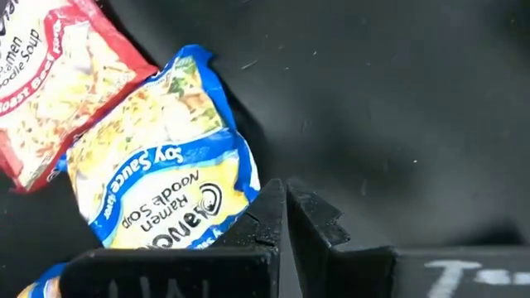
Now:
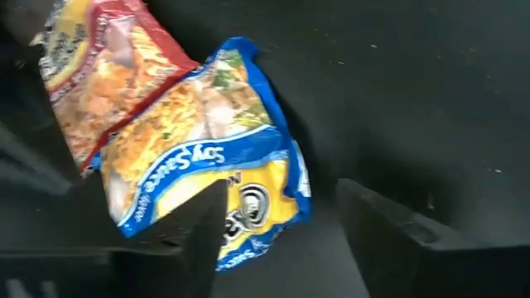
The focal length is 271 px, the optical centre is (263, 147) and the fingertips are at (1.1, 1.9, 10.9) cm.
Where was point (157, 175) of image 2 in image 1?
[122, 175]
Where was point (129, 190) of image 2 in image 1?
[97, 190]
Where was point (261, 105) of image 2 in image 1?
[214, 109]
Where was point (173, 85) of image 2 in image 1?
[133, 91]
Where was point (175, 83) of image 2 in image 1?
[135, 88]
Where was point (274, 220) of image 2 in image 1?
[228, 212]
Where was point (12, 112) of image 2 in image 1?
out of view
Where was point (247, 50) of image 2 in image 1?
[201, 56]
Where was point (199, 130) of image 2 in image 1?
[159, 134]
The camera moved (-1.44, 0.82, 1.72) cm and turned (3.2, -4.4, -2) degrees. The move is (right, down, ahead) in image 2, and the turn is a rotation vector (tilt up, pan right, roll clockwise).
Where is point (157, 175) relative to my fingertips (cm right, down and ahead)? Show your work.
In image 1: (122, 175)
Lens distortion: small, but the shift is too small to rely on once the turn is undone
Depth ≈ 15.3 cm
Right of the camera = (x - centre x) × depth / focal length = (157 - 263) × 15.3 / 271 = -6.0 cm
Down from the camera = (y - centre y) × depth / focal length = (175 - 147) × 15.3 / 271 = 1.6 cm
Offset = (right, down, depth) - fingertips = (-6.0, 1.6, 15.3) - (1.1, 1.9, 10.9) = (-7.1, -0.3, 4.4) cm
Would closing now pinch that exact spot? no
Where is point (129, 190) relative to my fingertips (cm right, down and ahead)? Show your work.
In image 1: (97, 190)
Lens distortion: small
Without the rotation = (97, 190) rotated by (-3.2, 4.4, 2) degrees = (121, 198)
Shift in x = 121 - 129 = -8 px, too small to triangulate
Depth ≈ 15.9 cm
Right of the camera = (x - centre x) × depth / focal length = (129 - 263) × 15.9 / 271 = -7.9 cm
Down from the camera = (y - centre y) × depth / focal length = (190 - 147) × 15.9 / 271 = 2.5 cm
Offset = (right, down, depth) - fingertips = (-7.9, 2.5, 15.9) - (1.1, 1.9, 10.9) = (-9.0, 0.6, 5.0) cm
Would closing now pinch that exact spot? no
